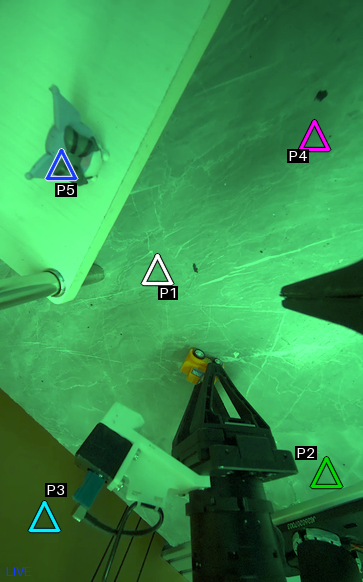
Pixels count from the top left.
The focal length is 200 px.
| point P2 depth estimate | 24.7 centimeters. |
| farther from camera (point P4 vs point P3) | Point P3. |
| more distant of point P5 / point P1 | Point P1. |
